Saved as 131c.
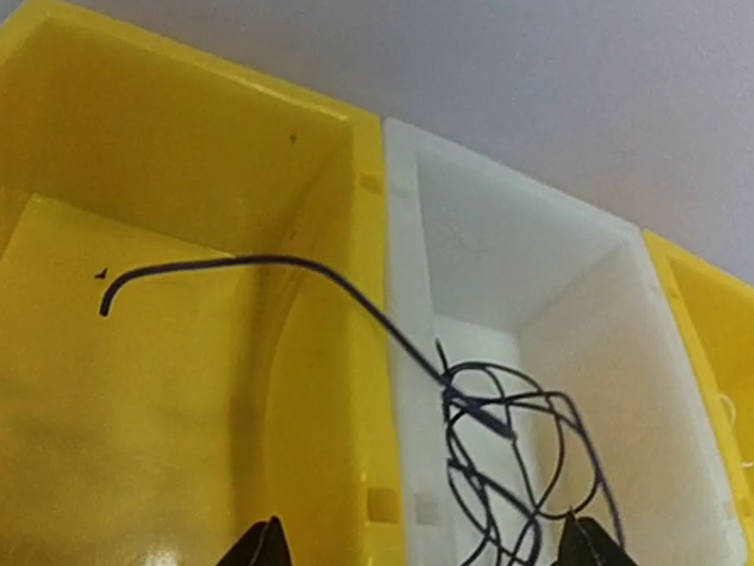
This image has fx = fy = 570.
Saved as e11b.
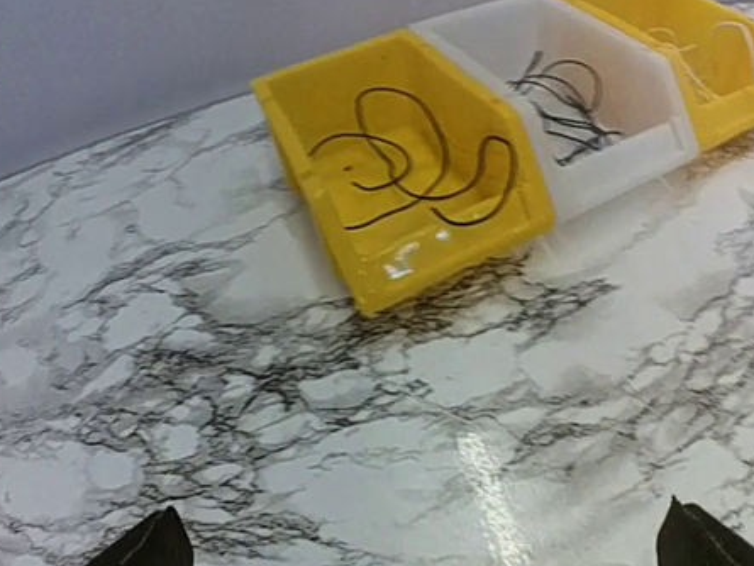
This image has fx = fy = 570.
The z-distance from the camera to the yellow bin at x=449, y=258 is 11.7 inches.
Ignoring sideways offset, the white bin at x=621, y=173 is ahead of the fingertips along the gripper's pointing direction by 10.0 inches.
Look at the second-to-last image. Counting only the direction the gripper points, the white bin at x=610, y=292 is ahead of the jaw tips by 5.1 inches.
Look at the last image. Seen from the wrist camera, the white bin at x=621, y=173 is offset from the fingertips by 4.7 inches right.
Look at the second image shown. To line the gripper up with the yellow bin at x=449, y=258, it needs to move 0.6 inches right.
